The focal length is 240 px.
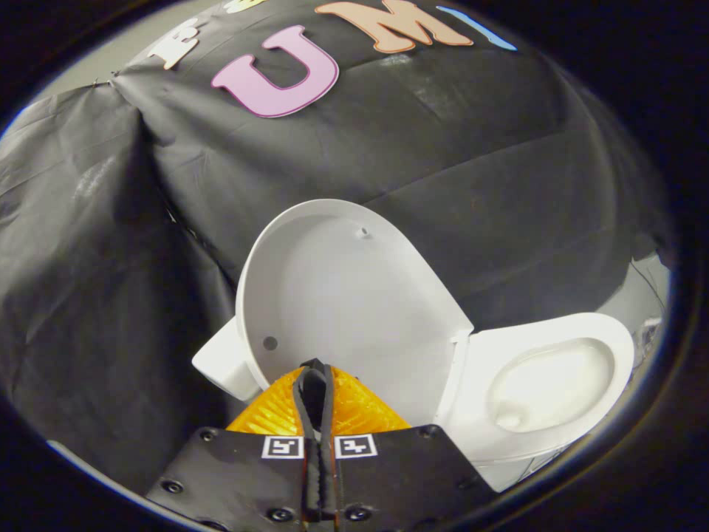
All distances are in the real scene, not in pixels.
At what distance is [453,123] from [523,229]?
0.363 m

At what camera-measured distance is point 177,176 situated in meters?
0.553

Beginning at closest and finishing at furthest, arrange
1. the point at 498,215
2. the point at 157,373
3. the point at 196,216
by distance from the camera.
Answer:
the point at 157,373
the point at 498,215
the point at 196,216

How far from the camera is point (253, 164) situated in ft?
1.794

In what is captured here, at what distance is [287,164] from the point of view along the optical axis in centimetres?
54.3

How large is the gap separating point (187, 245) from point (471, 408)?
2.567 ft

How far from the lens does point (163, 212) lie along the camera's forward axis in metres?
0.523

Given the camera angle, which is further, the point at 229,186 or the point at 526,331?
the point at 229,186

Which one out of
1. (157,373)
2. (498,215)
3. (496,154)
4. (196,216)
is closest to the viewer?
(157,373)

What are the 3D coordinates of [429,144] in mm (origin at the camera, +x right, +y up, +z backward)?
(186, 326, -486)

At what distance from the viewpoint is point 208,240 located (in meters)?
0.637

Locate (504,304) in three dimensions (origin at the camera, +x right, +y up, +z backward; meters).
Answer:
(0.474, -0.130, -0.647)

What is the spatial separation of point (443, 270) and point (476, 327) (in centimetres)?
27.6

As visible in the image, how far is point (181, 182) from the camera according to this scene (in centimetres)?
56.1

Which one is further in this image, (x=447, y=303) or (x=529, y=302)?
(x=529, y=302)

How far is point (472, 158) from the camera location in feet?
1.591

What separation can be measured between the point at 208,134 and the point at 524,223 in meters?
0.927

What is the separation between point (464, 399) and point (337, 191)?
56.7cm

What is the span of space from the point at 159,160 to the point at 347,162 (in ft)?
2.050

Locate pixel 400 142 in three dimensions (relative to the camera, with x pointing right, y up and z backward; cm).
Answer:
(11.7, 33.1, -49.2)

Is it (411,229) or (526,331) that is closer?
(526,331)

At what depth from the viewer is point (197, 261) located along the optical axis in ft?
1.852

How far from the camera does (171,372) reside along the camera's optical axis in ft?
1.056
